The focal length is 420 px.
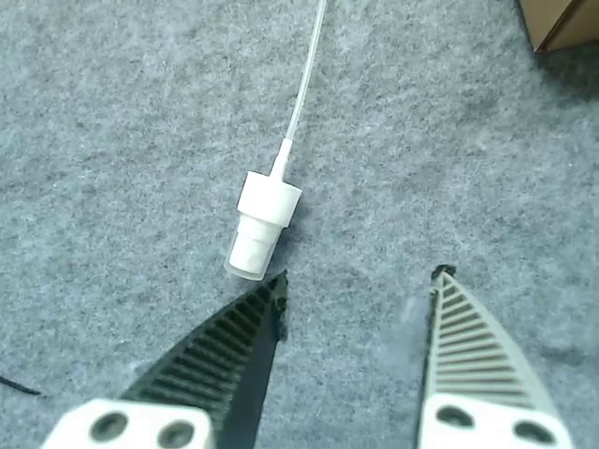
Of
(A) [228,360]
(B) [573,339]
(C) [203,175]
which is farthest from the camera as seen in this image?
(C) [203,175]

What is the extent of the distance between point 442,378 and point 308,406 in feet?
0.317

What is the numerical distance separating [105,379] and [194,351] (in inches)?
4.49

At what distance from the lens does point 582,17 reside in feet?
0.468

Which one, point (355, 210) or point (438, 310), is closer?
point (438, 310)

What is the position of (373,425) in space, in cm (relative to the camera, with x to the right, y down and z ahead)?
(2.9, 7.8, 16.5)

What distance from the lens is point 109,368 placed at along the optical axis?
0.186m

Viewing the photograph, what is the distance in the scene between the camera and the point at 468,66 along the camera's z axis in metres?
0.173

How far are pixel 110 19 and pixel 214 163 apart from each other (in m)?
0.091

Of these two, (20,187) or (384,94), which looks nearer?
(384,94)

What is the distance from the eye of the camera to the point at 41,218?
20.0 centimetres

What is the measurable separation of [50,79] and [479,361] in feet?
0.728

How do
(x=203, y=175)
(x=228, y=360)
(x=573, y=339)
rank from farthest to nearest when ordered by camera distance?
(x=203, y=175)
(x=573, y=339)
(x=228, y=360)

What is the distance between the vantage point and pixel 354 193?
0.175 meters

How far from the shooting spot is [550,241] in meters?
0.161

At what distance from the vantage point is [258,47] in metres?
0.190

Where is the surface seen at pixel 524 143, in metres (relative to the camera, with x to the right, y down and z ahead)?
(0.088, -0.032, 0.166)

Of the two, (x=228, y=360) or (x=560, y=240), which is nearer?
(x=228, y=360)

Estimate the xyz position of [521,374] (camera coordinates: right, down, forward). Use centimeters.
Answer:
(4.5, 3.0, 8.6)

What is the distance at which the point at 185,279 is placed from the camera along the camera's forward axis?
18.4 cm

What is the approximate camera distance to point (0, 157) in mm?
207

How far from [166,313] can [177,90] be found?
10.1 cm

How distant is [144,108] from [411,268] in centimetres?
13.9
